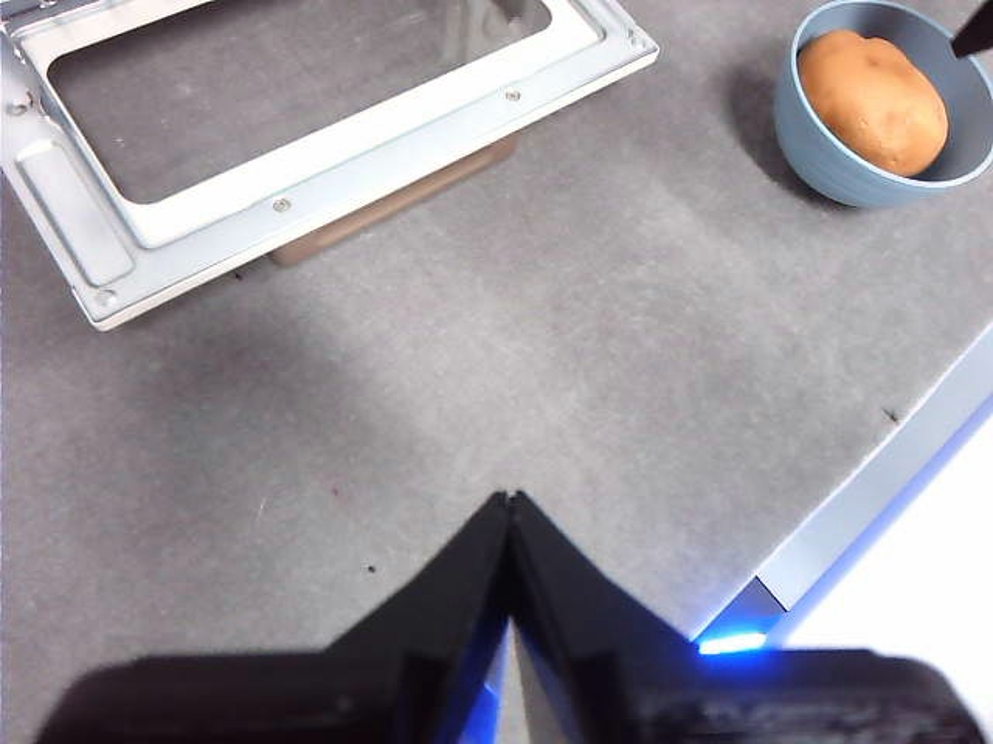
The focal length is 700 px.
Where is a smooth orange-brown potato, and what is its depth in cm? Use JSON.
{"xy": [866, 92], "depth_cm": 36.8}
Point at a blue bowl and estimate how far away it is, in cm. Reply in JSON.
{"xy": [818, 155], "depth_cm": 36.6}
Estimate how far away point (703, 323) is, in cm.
36.4
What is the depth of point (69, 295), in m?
0.314
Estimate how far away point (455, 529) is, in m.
0.307
